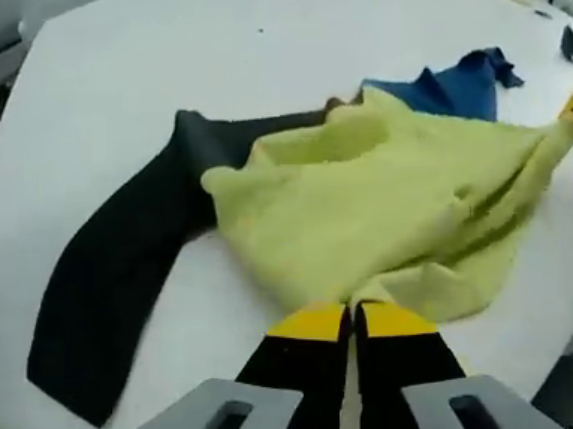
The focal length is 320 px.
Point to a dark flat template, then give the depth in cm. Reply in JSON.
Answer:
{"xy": [109, 254], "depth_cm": 22.6}

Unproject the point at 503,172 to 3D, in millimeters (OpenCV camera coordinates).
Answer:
(171, -28, 209)

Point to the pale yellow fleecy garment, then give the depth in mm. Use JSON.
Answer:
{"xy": [389, 201], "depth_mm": 205}

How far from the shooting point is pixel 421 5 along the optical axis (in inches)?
24.22

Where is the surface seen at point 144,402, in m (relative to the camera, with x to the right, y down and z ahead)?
(-0.101, 0.131, 0.174)

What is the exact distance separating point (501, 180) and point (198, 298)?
249mm

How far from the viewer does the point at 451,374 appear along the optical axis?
6.2 centimetres

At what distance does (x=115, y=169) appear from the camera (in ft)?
0.948

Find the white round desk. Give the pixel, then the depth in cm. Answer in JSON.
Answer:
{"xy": [223, 45], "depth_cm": 43.8}

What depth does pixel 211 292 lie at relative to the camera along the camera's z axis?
8.83 inches

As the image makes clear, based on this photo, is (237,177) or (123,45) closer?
(237,177)

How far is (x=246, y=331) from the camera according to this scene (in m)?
0.208

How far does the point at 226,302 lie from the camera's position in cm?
22.0

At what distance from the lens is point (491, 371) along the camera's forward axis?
7.07 inches

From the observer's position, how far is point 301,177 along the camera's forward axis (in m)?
0.231

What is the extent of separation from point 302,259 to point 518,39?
814mm

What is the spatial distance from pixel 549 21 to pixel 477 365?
4.565ft

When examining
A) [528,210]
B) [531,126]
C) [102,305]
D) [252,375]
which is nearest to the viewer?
[252,375]

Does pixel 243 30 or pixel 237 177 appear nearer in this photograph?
pixel 237 177

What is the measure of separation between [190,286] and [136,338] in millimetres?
59
